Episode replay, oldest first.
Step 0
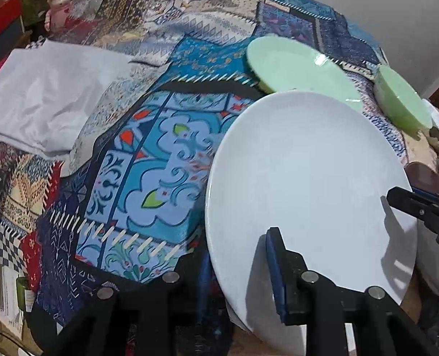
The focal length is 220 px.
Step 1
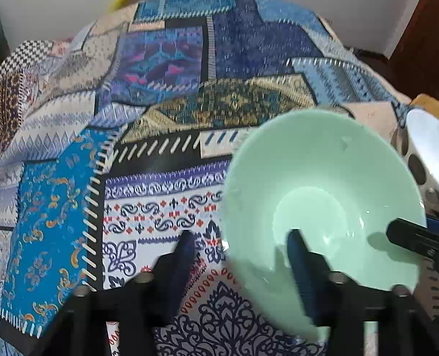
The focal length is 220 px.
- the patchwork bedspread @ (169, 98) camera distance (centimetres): 29.8
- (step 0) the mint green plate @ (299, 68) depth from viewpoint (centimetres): 29.3
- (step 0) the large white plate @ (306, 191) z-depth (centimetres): 14.3
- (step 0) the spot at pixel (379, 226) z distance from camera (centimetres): 14.5
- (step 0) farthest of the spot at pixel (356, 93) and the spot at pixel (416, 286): spot at pixel (356, 93)
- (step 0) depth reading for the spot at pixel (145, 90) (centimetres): 29.7
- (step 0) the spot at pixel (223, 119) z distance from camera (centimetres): 21.1
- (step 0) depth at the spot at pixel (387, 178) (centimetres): 15.9
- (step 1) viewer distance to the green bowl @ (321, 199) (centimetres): 15.0
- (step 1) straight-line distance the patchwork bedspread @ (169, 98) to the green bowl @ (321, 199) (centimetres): 24.5
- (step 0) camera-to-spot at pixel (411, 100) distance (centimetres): 29.6
